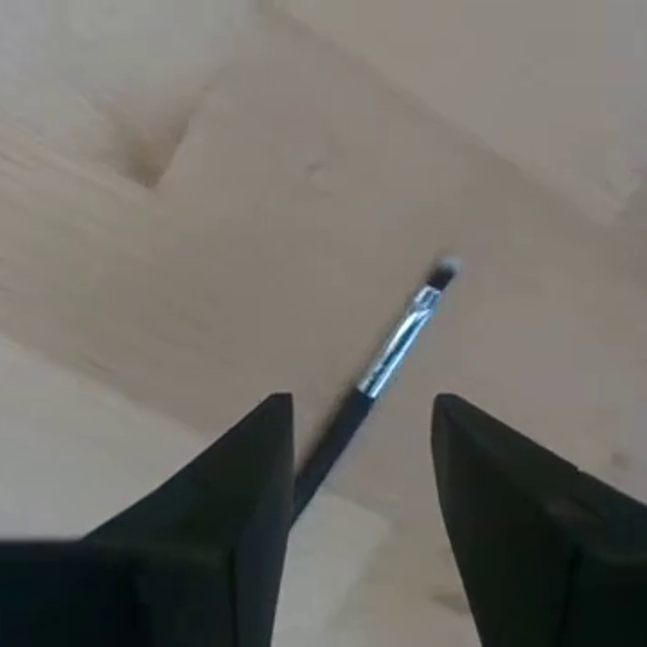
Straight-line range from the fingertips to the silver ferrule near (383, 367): forty-four millimetres.
